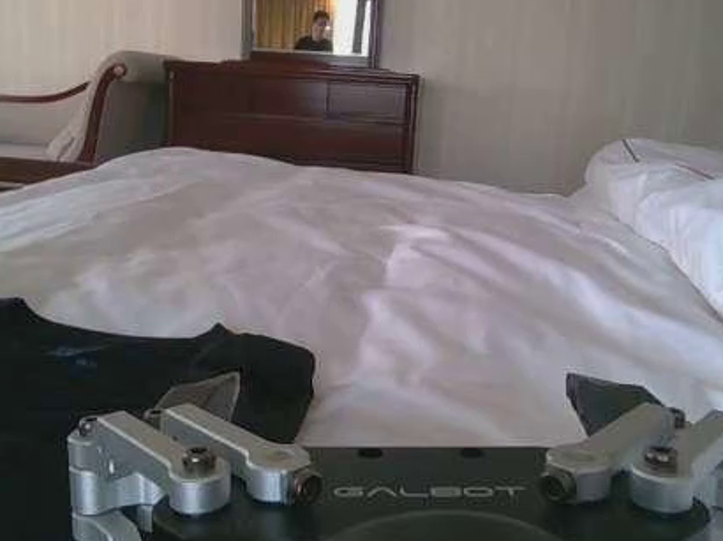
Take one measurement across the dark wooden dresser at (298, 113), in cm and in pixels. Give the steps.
Real span ≈ 112.1 cm
Opposite edges: (172, 102), (414, 123)
Span in the image = √((414 - 172)² + (123 - 102)²) = 243 px
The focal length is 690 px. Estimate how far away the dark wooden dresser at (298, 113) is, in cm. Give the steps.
Depth = focal length · real span / span in the image = 690 · 112.1 / 243 = 318.3 cm
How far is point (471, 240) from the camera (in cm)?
85.9
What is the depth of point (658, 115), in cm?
338.0
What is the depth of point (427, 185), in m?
1.430
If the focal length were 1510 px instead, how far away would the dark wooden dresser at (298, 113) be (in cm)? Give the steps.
Depth = focal length · real span / span in the image = 1510 · 112.1 / 243 = 696.6 cm
